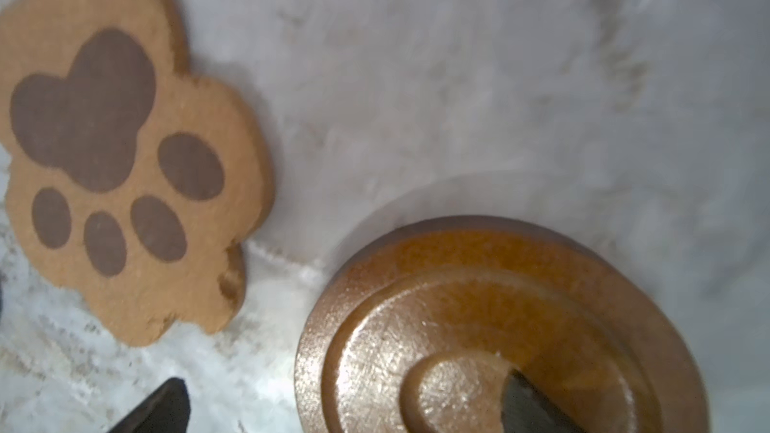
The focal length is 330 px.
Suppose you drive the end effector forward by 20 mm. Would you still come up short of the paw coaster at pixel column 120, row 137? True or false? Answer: true
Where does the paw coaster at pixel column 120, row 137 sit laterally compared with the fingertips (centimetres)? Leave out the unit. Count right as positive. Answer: -7.4
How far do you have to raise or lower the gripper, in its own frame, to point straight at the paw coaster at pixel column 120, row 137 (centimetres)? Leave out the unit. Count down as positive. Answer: -5.8
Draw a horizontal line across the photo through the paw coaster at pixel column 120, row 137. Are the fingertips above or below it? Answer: below
